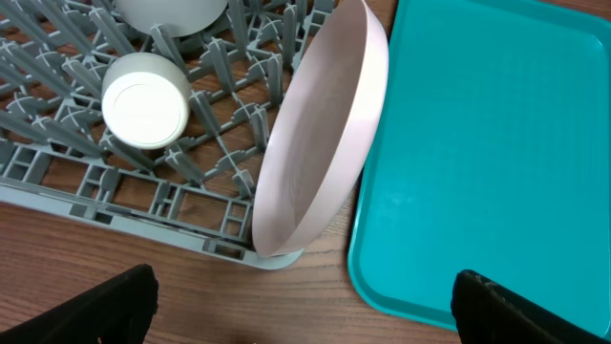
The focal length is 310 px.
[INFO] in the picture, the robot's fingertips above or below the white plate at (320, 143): Below.
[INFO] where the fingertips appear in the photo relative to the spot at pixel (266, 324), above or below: Above.
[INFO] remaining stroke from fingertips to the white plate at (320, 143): 156 millimetres.
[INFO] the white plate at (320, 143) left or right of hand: Right.
